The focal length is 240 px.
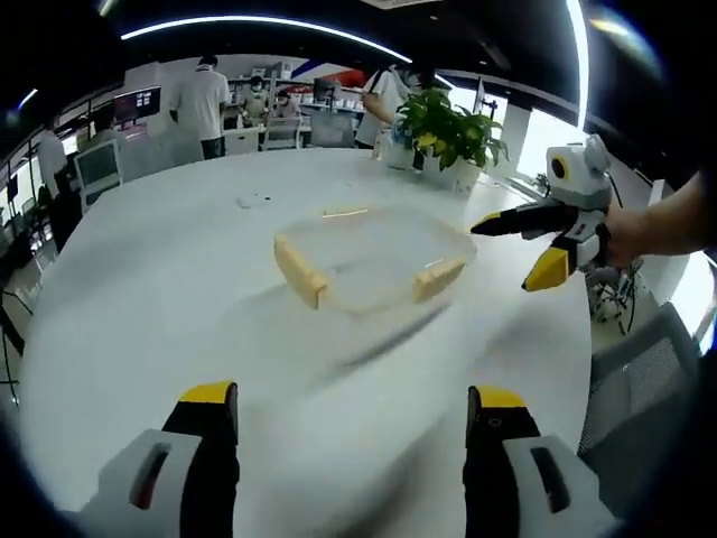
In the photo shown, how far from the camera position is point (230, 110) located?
8.744ft

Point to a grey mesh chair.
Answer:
[648,382]

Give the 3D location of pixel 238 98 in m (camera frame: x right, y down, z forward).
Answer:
(-1.893, -2.864, 2.641)

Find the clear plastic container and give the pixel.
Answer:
(373, 260)

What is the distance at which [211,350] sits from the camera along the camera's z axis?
162 millimetres

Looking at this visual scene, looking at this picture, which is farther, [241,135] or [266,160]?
[241,135]

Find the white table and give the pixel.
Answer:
[146,303]

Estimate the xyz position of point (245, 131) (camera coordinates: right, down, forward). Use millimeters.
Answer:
(-1455, -1914, 2460)

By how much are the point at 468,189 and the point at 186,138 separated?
1415mm

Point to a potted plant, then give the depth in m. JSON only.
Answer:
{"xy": [446, 126], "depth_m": 0.578}

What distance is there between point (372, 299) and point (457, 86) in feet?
19.925

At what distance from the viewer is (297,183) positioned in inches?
20.23

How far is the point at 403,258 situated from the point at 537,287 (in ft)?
0.611

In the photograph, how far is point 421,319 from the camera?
22.6cm

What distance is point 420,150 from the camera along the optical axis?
2.389 ft

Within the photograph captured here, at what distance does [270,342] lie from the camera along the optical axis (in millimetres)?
181

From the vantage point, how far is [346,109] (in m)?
3.515

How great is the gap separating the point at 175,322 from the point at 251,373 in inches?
3.86

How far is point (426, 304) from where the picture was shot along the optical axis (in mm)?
245

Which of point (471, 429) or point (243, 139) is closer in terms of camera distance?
point (471, 429)
